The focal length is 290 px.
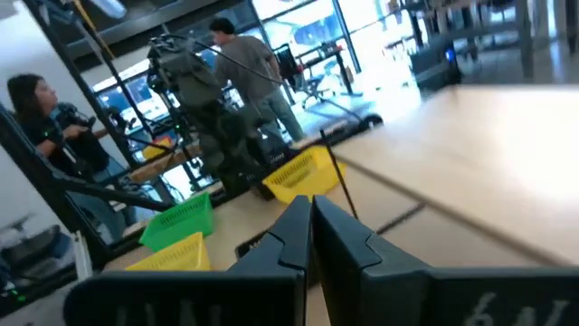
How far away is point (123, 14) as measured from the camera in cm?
295.4

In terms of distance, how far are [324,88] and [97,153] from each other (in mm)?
2852

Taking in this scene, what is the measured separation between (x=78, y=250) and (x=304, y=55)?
3563 mm

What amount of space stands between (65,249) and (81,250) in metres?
1.771

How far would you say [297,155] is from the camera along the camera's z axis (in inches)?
29.34

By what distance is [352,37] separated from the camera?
3786mm

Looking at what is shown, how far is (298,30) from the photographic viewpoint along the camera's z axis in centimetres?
369.8

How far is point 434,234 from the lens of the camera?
37.3 centimetres

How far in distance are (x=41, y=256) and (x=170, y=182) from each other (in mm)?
1086

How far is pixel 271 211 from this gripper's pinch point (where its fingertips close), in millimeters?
508

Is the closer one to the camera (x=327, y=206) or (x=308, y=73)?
(x=327, y=206)

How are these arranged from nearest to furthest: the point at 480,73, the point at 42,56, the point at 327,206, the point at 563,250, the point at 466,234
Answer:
the point at 327,206 → the point at 563,250 → the point at 466,234 → the point at 42,56 → the point at 480,73

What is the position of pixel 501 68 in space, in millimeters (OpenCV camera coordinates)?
(2063, -914, 2800)

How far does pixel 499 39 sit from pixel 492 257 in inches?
132.82

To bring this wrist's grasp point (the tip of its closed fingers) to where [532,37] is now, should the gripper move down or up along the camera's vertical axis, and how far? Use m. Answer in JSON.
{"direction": "up", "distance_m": 1.155}

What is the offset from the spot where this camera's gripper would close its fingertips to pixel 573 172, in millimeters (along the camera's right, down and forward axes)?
(282, -9, 189)

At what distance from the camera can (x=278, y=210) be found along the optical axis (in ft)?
1.975

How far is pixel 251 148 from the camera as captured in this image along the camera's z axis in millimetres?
501

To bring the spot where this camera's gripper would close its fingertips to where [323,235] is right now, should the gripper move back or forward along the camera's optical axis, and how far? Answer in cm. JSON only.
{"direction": "back", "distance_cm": 2.3}

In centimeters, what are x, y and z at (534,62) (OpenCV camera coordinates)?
(222.1, -91.1, 261.6)

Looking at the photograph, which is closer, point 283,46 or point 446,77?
point 446,77

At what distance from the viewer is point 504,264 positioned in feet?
0.979

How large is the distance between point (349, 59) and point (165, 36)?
11.845 feet

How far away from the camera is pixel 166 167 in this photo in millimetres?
1570

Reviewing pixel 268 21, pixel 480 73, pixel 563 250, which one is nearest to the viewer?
pixel 563 250

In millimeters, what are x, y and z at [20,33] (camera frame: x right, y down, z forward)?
(-1869, -909, 2034)

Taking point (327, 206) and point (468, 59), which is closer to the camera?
point (327, 206)
